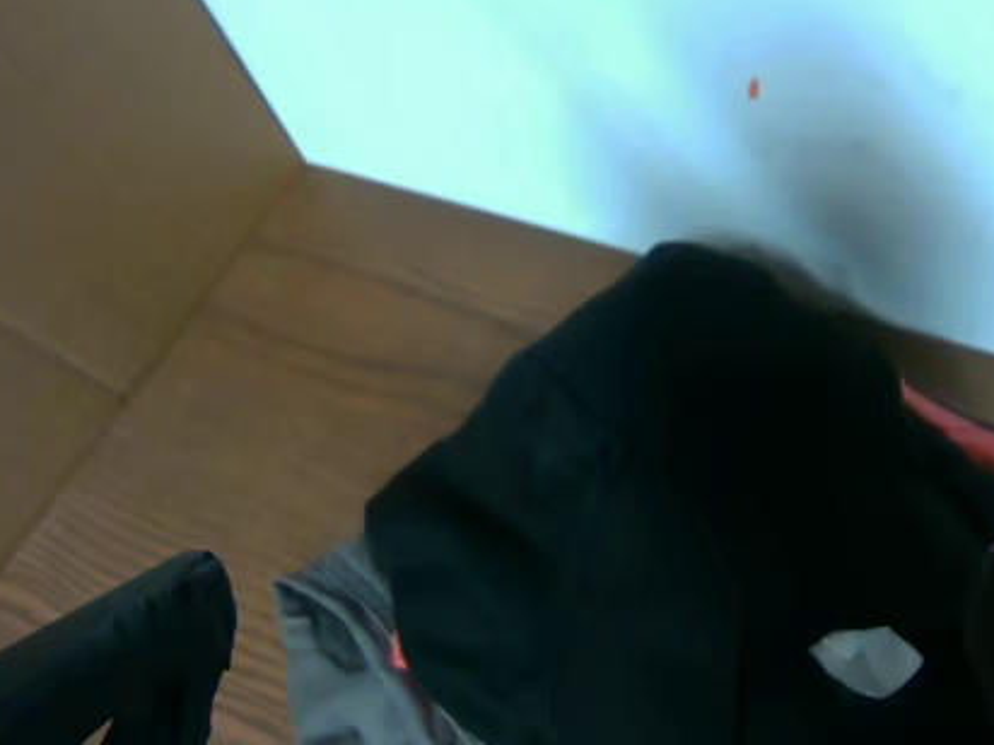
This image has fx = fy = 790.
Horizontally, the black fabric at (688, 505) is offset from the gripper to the right.
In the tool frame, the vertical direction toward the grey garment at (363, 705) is down.
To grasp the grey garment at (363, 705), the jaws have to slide left.
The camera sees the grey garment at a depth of 31.1 cm.
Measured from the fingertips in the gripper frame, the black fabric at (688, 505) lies 3.2 cm right, 12.1 cm down and 15.9 cm forward.
